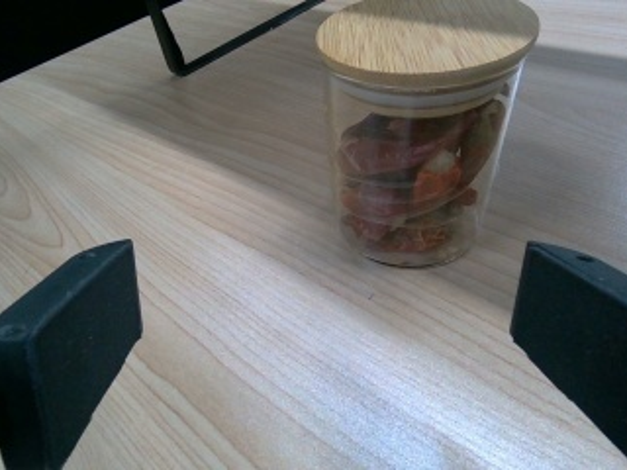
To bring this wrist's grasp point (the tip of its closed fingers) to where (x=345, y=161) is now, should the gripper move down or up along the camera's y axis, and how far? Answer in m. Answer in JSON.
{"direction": "up", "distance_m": 0.030}

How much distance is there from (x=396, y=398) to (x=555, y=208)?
10.3cm

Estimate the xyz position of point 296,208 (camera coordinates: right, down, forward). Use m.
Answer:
(-0.008, -0.012, 0.191)

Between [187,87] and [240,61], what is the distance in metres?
0.047

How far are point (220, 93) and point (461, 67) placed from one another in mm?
210

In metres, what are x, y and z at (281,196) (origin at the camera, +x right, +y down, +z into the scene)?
(-0.015, -0.018, 0.198)

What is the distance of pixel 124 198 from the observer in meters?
0.211

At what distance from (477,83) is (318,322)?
88 mm

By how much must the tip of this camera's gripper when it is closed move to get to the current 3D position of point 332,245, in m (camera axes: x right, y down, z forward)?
(0.005, -0.002, 0.061)

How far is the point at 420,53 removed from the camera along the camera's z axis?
0.111 meters

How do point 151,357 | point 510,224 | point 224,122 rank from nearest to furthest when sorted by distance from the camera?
point 151,357, point 510,224, point 224,122

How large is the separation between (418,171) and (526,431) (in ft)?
0.256

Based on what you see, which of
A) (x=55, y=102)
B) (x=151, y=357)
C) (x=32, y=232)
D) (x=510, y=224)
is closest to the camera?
(x=151, y=357)

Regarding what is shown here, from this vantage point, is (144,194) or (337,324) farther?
(144,194)

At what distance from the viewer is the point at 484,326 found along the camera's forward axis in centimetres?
14.2

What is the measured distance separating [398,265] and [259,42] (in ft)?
0.840

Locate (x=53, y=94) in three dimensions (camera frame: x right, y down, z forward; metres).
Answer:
(-0.201, -0.108, 0.316)

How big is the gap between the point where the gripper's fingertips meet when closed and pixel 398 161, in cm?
4.0

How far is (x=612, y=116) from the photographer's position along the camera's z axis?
215mm

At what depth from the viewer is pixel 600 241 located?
0.524ft

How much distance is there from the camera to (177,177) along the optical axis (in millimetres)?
220

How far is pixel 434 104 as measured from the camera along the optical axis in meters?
0.113

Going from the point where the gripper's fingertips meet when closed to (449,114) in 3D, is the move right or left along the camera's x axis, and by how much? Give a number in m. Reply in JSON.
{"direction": "right", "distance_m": 0.034}

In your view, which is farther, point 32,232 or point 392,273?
point 32,232

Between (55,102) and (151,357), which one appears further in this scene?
(55,102)

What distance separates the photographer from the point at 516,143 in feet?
0.679

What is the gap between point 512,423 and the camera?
120 millimetres
